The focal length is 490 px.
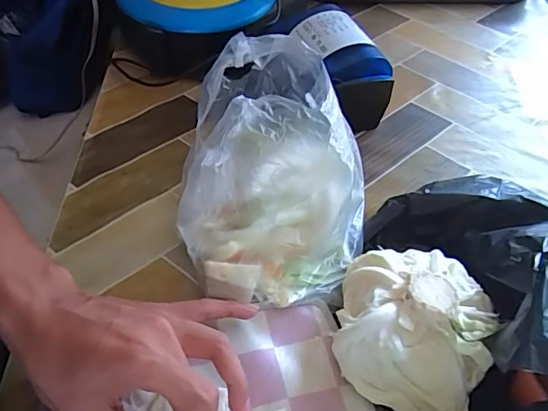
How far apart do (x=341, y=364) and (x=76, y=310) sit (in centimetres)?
17.2

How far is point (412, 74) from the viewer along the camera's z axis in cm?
58.9

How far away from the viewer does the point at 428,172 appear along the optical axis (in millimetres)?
495

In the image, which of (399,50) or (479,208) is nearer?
(479,208)

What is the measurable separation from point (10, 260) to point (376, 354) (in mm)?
234

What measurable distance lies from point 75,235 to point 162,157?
0.110 m

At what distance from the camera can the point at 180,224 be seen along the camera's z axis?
1.243 ft

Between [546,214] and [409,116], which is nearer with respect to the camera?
[546,214]

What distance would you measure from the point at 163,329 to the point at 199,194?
0.125 metres

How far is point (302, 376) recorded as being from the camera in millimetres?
343

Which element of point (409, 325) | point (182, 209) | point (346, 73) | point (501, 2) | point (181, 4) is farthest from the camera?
point (501, 2)

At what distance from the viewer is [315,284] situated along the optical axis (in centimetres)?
38.2

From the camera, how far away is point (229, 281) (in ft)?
1.172

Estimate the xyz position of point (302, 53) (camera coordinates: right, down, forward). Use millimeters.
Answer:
(22, -117, 367)

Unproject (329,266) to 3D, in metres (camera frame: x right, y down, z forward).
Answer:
(0.044, 0.048, 0.392)

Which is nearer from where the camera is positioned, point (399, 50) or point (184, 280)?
point (184, 280)

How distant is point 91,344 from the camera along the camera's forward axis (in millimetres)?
269

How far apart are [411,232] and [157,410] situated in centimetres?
24.0

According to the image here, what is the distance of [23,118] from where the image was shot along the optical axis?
0.733 m

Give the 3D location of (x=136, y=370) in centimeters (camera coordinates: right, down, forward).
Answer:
(-7.2, 8.6, 26.2)

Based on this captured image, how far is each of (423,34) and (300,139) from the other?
41.5 cm

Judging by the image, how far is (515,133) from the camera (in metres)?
0.537

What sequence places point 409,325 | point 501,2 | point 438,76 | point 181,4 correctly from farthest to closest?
point 501,2 > point 438,76 > point 181,4 > point 409,325
